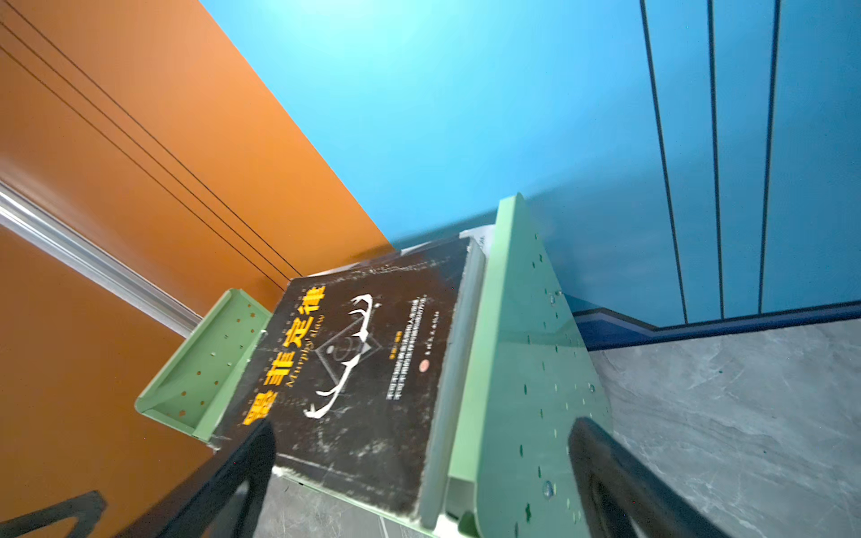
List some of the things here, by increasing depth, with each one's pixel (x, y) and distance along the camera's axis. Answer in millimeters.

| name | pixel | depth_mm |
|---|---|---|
| light green metal shelf | [531, 373] | 181 |
| black book | [357, 372] | 190 |

